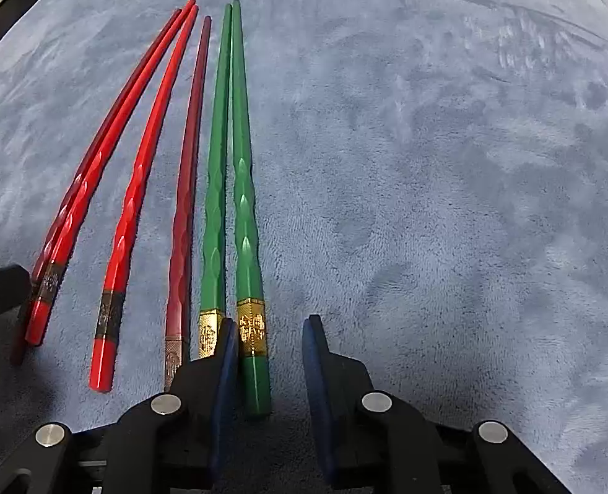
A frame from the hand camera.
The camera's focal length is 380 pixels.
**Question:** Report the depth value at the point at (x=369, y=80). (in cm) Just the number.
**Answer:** 17.0

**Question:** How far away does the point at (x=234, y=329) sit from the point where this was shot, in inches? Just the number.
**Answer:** 4.6

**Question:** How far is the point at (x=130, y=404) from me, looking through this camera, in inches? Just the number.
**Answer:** 4.8

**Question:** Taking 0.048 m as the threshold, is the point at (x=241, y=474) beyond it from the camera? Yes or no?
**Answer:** yes

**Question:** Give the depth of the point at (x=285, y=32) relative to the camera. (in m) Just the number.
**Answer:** 0.194

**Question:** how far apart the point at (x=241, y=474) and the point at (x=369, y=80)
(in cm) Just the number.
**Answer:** 17.3

